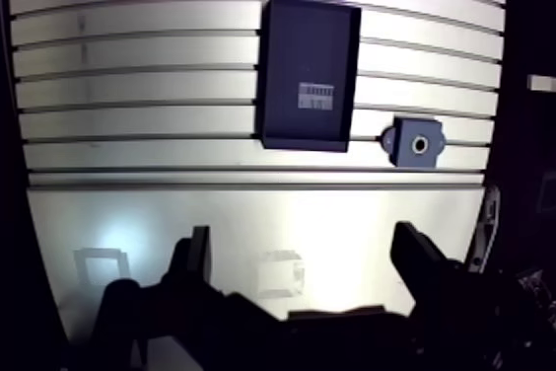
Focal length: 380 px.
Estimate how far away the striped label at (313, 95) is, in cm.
55.4
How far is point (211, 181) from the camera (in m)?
0.57
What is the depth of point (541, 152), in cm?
158.2
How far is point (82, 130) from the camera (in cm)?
53.1
